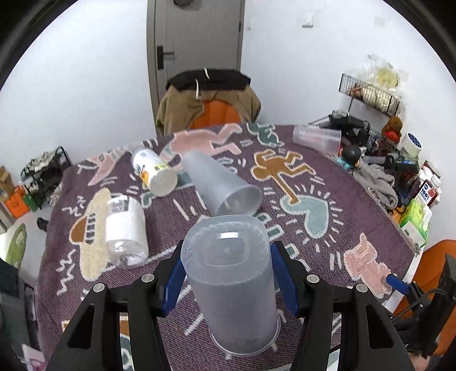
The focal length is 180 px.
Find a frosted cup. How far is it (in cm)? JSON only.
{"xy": [225, 193], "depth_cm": 24.2}
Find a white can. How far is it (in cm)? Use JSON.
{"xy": [156, 173], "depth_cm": 29.4}
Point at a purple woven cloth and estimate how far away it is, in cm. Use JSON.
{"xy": [330, 224], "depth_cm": 30.3}
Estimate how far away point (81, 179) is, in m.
0.346
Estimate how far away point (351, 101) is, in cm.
62.5
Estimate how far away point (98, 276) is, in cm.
20.5
